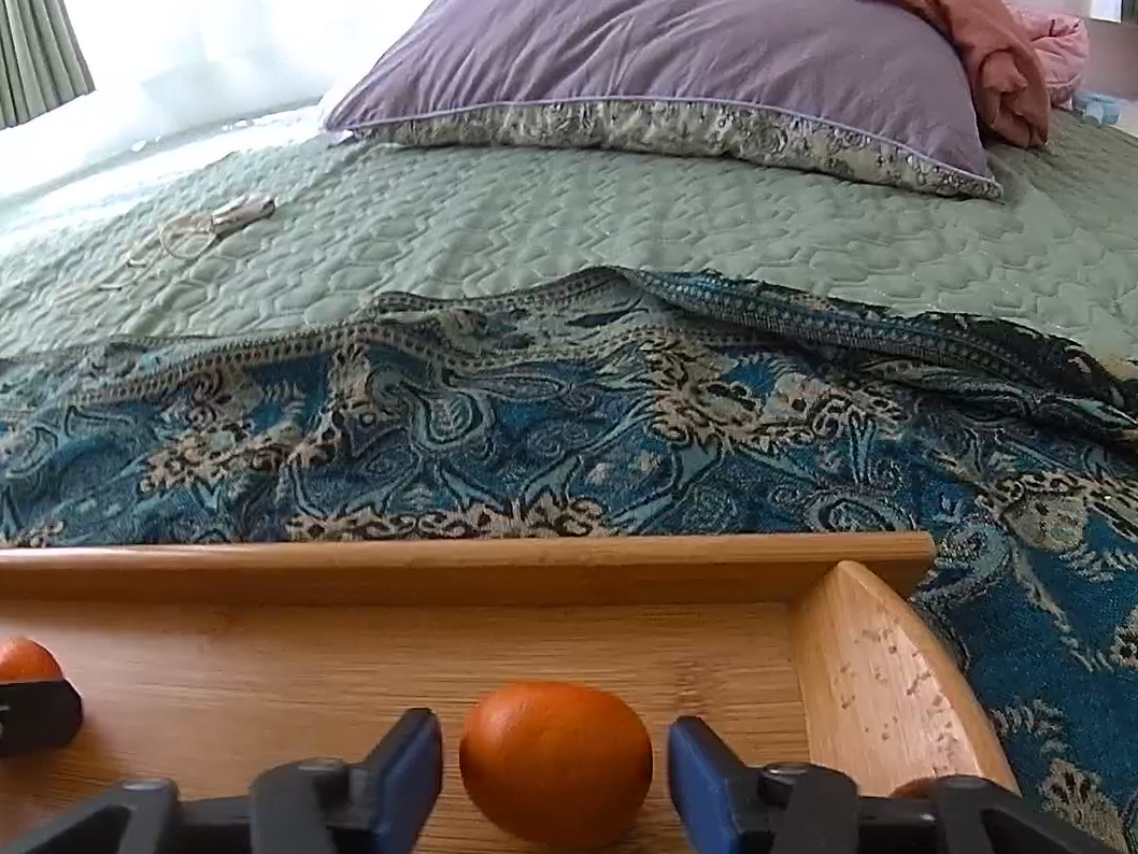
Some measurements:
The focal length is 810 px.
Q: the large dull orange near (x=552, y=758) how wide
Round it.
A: ~4cm
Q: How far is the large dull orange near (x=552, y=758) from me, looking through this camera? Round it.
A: ~14cm
